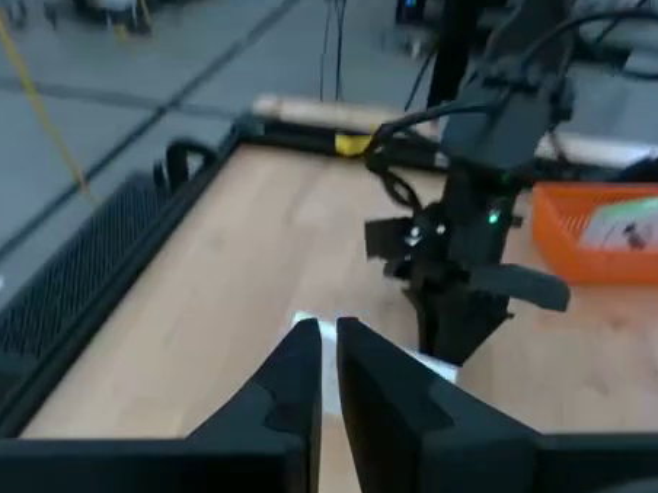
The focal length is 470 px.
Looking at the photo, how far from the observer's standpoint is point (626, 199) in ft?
1.795

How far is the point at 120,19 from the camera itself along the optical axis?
11.828 feet

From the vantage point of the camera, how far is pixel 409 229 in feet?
1.180

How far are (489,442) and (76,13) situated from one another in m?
4.826

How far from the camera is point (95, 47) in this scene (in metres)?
3.435

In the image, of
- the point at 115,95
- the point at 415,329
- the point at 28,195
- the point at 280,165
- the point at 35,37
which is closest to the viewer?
the point at 415,329

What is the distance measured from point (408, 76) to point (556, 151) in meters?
2.596

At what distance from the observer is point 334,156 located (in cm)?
67.5

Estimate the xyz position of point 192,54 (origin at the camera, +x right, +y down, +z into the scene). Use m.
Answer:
(-1.003, -1.411, 3.377)

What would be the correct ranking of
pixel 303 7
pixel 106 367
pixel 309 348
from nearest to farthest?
pixel 309 348
pixel 106 367
pixel 303 7

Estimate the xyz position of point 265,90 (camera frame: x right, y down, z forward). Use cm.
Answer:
(-40.3, -97.6, 293.7)

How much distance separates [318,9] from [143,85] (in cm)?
205.0

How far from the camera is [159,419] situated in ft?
1.160

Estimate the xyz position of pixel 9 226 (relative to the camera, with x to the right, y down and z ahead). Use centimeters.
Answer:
(-133.2, -8.5, 182.9)

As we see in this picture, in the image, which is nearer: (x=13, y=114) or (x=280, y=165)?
(x=280, y=165)

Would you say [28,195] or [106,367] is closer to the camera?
[106,367]

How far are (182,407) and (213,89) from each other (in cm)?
286.2

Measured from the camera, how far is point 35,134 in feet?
7.897

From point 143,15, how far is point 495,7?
345.1 cm

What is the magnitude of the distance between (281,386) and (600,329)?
47.2 centimetres

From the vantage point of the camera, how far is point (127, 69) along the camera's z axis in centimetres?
311.7

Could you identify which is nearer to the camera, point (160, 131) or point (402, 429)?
point (402, 429)

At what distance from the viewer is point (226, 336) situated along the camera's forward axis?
1.383 feet
